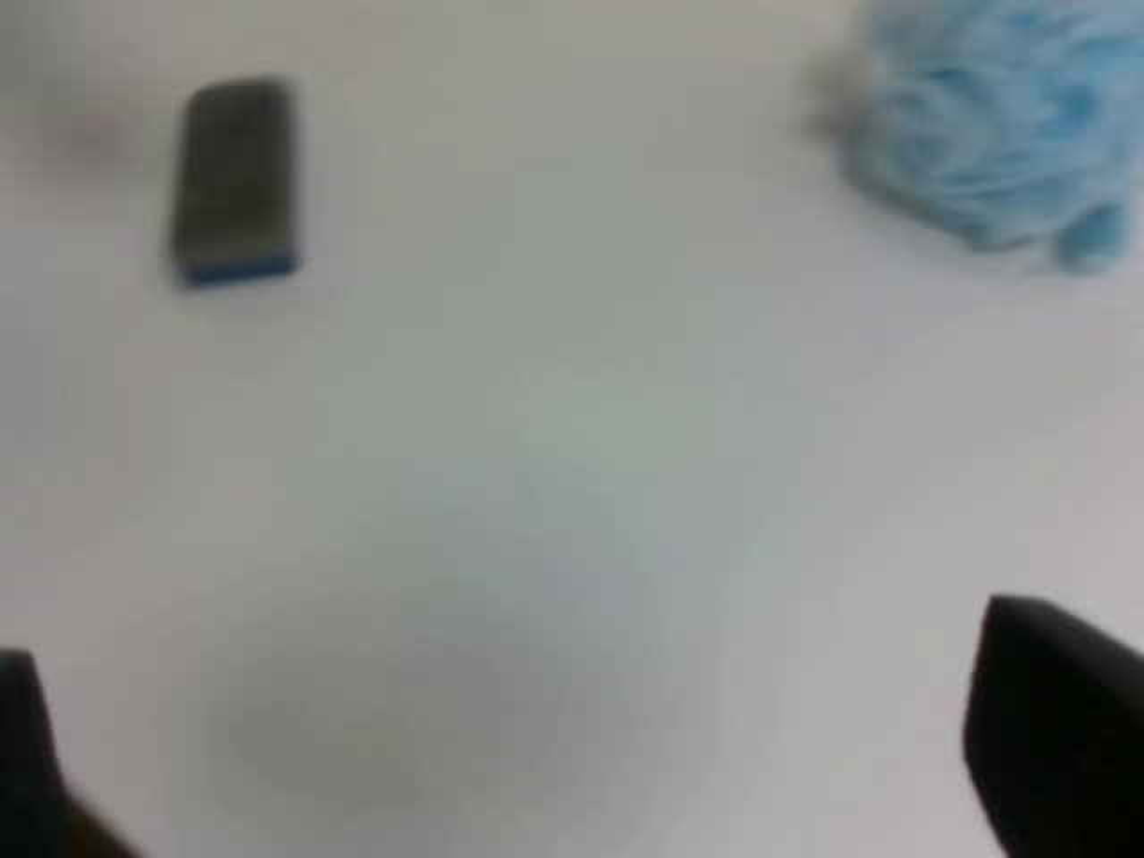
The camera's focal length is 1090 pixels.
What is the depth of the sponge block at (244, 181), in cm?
52.2
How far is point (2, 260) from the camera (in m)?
0.511
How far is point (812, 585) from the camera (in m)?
0.410
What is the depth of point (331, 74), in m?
0.575
